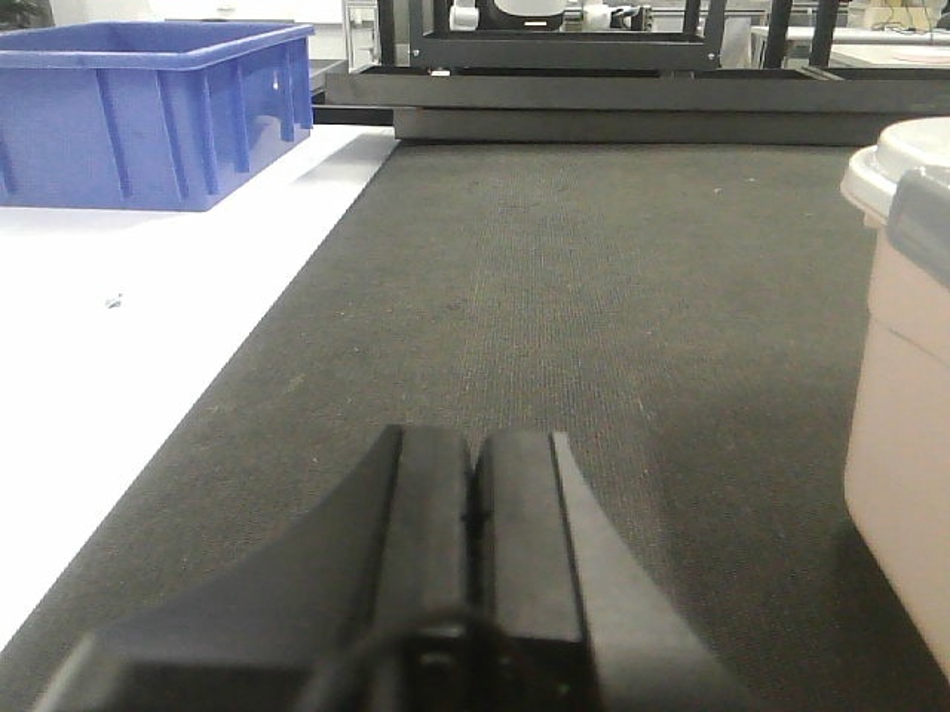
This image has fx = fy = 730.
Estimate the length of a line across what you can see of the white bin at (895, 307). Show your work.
Real span ≈ 18.0 cm
Edges: (895, 125), (895, 591)
Span in the image = 591 - 125 = 466 px
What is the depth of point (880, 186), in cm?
26.4
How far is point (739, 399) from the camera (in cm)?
39.3
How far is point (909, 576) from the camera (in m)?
0.251
